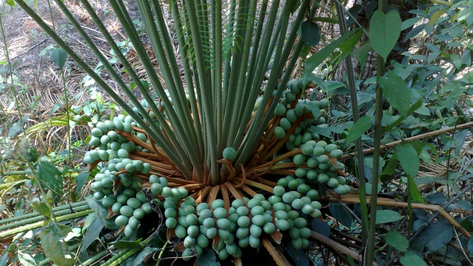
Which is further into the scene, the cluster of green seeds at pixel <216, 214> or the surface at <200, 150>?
the surface at <200, 150>
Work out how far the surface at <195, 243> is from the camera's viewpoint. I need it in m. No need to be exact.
1.59 m
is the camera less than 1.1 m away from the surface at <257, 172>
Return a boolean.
false
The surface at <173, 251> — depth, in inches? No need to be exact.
65 in
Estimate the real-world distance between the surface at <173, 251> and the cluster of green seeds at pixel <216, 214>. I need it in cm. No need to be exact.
18 cm
